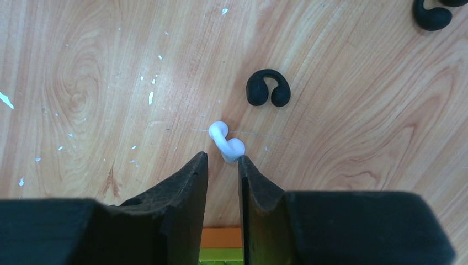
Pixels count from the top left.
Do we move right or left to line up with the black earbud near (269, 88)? It's right for the black earbud near (269, 88).
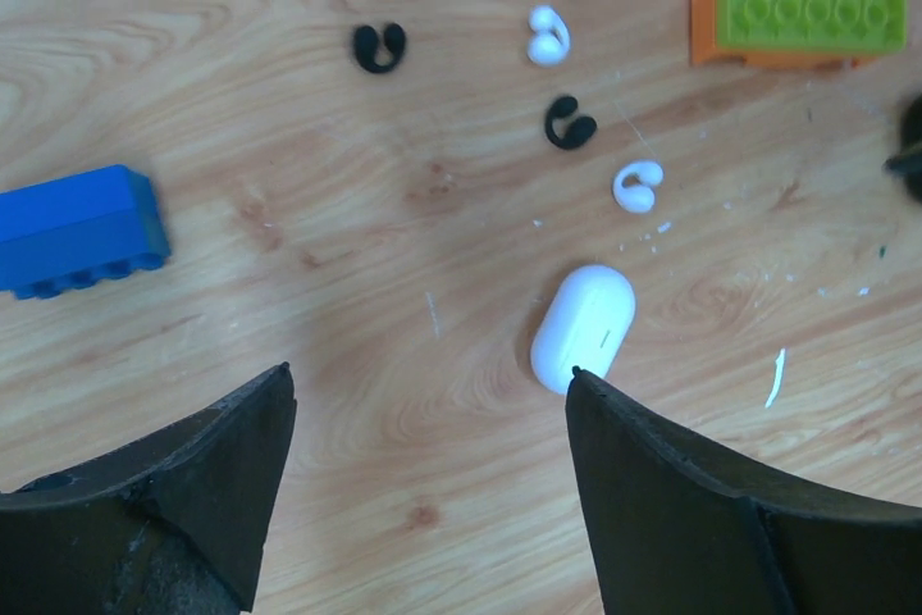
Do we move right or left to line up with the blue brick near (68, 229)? It's left for the blue brick near (68, 229).
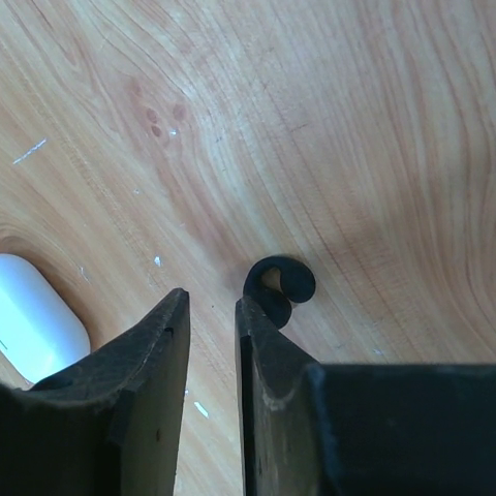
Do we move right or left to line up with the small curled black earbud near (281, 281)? It's right for the small curled black earbud near (281, 281).
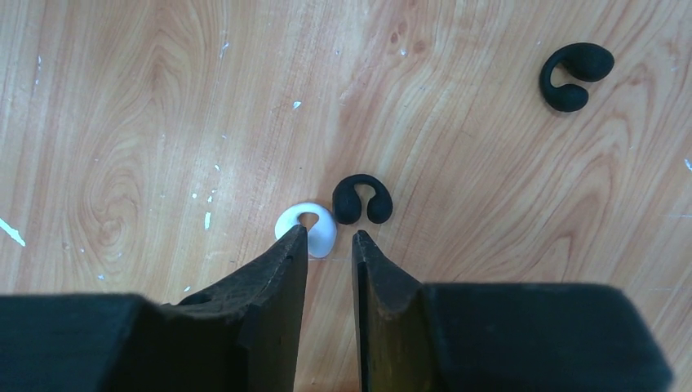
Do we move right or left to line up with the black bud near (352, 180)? It's right for the black bud near (352, 180).
